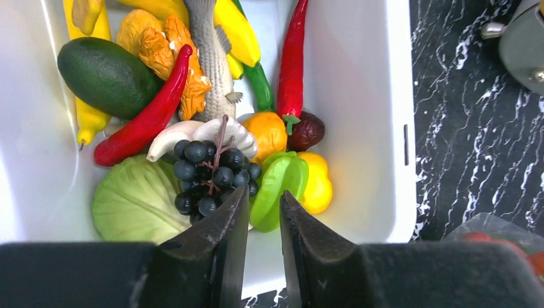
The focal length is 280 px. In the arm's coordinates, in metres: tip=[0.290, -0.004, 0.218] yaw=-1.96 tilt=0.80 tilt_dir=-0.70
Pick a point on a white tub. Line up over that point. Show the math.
White tub: at (357, 61)
Going straight down, the gripper lands at: (263, 191)
Offset right in the image: about 0.126 m
Offset up in the image: about 0.097 m
Image right, in the arm's axes = (cos(yaw), sin(yaw)) = (cos(-1.96), sin(-1.96)) = (-0.379, -0.925)
Image up, in the arm's axes = (-sin(yaw), cos(yaw)) = (0.925, -0.379)
Move = offset right * image right + offset up * image up = 0.126 * (-0.379, -0.925) + 0.097 * (0.925, -0.379) = (0.042, -0.153) m
Target = tip + move = (0.290, -0.004) + (0.042, -0.153) = (0.332, -0.157) m
Length of the move = sqrt(0.042^2 + (-0.153)^2) = 0.159 m
Lined up to begin with (within 0.02 m)? 0.159 >= 0.02, so no
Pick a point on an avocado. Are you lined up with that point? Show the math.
Avocado: at (108, 78)
Going straight down, the gripper lands at: (263, 191)
Offset right in the image: about -0.098 m
Offset up in the image: about 0.073 m
Image right, in the arm's axes = (cos(yaw), sin(yaw)) = (cos(-1.96), sin(-1.96)) = (-0.379, -0.925)
Image up, in the arm's axes = (-sin(yaw), cos(yaw)) = (0.925, -0.379)
Move = offset right * image right + offset up * image up = -0.098 * (-0.379, -0.925) + 0.073 * (0.925, -0.379) = (0.105, 0.063) m
Target = tip + move = (0.290, -0.004) + (0.105, 0.063) = (0.395, 0.059) m
Length of the move = sqrt(0.105^2 + 0.063^2) = 0.122 m
Lined up (within 0.02 m)? 0.122 >= 0.02, so no
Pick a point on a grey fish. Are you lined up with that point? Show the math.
Grey fish: at (208, 36)
Going straight down, the gripper lands at: (263, 191)
Offset right in the image: about -0.013 m
Offset up in the image: about 0.120 m
Image right, in the arm's axes = (cos(yaw), sin(yaw)) = (cos(-1.96), sin(-1.96)) = (-0.379, -0.925)
Image up, in the arm's axes = (-sin(yaw), cos(yaw)) = (0.925, -0.379)
Move = offset right * image right + offset up * image up = -0.013 * (-0.379, -0.925) + 0.120 * (0.925, -0.379) = (0.116, -0.033) m
Target = tip + move = (0.290, -0.004) + (0.116, -0.033) = (0.406, -0.037) m
Length of the move = sqrt(0.116^2 + (-0.033)^2) = 0.121 m
Lined up (within 0.02 m)? 0.121 >= 0.02, so no
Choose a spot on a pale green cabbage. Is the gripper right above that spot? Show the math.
Pale green cabbage: at (136, 216)
Going straight down, the gripper lands at: (263, 191)
Offset right in the image: about -0.082 m
Offset up in the image: about -0.047 m
Image right, in the arm's axes = (cos(yaw), sin(yaw)) = (cos(-1.96), sin(-1.96)) = (-0.379, -0.925)
Image up, in the arm's axes = (-sin(yaw), cos(yaw)) = (0.925, -0.379)
Move = offset right * image right + offset up * image up = -0.082 * (-0.379, -0.925) + (-0.047) * (0.925, -0.379) = (-0.012, 0.094) m
Target = tip + move = (0.290, -0.004) + (-0.012, 0.094) = (0.278, 0.090) m
Length of the move = sqrt((-0.012)^2 + 0.094^2) = 0.095 m
Lined up (within 0.02 m)? 0.095 >= 0.02, so no
